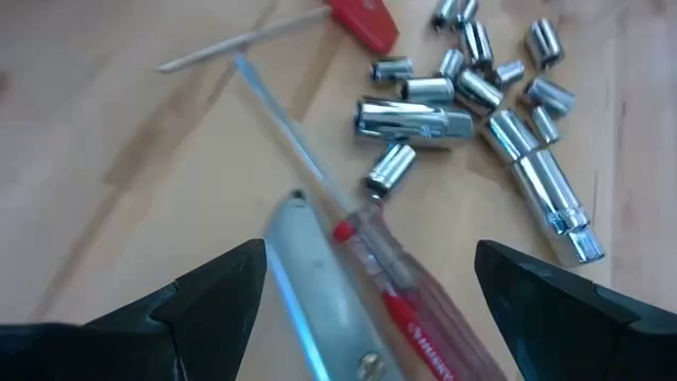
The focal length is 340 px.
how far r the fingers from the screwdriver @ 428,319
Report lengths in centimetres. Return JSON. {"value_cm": 5}
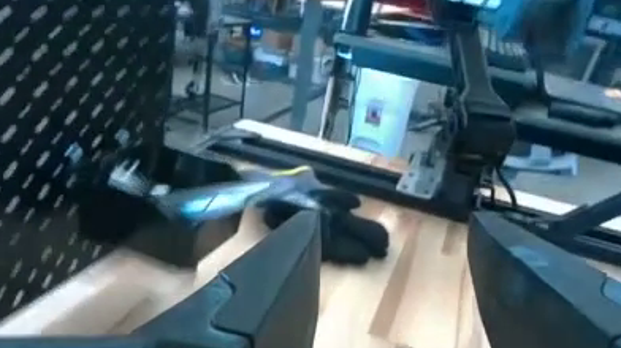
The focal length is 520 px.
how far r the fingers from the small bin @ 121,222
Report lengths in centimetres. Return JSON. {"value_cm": 32}
